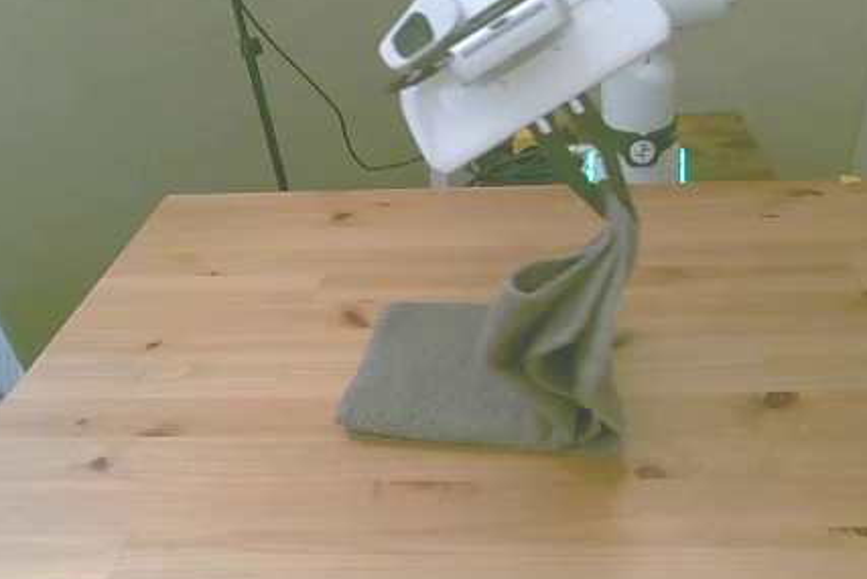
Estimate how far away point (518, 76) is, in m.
0.574
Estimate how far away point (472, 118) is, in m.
0.583
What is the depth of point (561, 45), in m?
0.567
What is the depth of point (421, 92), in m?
0.584
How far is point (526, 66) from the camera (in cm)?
57.2
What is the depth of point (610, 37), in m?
0.562
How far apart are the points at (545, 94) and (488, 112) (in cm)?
4.3
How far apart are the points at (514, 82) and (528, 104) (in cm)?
1.9
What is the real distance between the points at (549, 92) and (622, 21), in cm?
7.0
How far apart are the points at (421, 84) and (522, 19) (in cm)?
8.7
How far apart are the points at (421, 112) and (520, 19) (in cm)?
9.8
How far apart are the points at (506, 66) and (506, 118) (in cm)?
3.7
